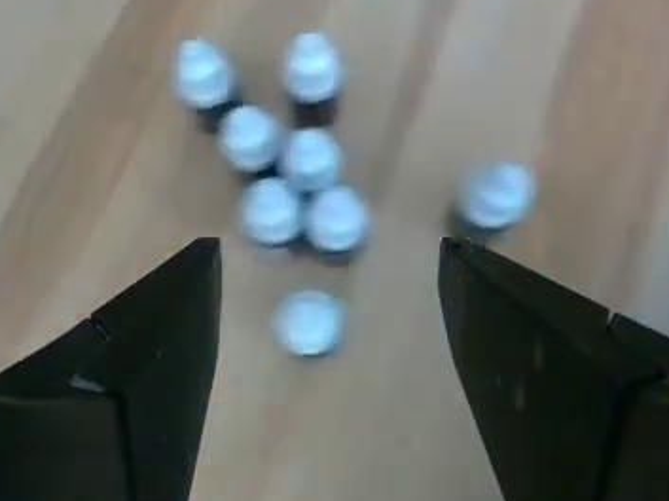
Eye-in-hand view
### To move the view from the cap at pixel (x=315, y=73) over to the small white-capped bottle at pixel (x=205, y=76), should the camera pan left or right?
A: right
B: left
B

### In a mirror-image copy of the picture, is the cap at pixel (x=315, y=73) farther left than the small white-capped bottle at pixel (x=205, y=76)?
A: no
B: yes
B

